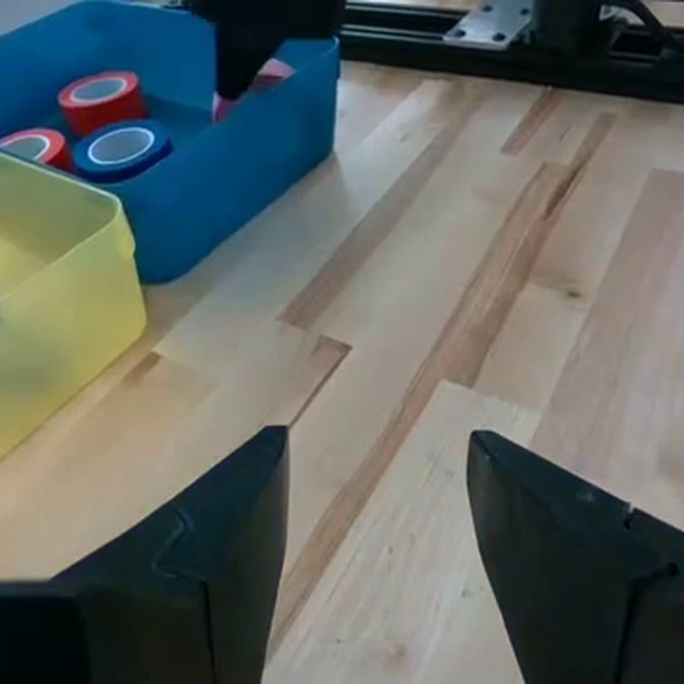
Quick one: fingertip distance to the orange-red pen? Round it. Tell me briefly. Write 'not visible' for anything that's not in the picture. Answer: not visible
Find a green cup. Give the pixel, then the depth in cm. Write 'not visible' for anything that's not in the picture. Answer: not visible
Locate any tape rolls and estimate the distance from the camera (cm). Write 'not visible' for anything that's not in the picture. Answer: (122, 147), 39 cm
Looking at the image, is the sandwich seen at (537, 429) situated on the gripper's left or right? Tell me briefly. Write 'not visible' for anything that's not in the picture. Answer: not visible
